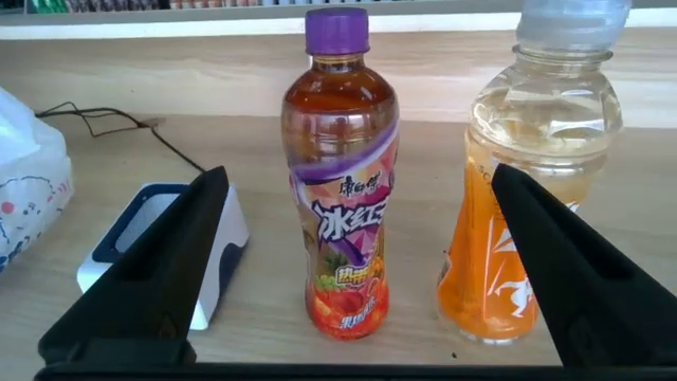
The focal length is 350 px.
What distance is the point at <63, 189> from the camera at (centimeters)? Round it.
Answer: approx. 37 cm
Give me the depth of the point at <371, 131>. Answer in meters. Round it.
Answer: approx. 0.16 m
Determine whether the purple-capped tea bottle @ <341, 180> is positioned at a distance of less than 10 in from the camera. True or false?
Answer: true
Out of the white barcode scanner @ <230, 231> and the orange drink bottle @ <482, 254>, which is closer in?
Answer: the orange drink bottle
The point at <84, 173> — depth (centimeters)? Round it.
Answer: approx. 46 cm
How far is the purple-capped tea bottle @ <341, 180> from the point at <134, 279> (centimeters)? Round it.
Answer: approx. 10 cm
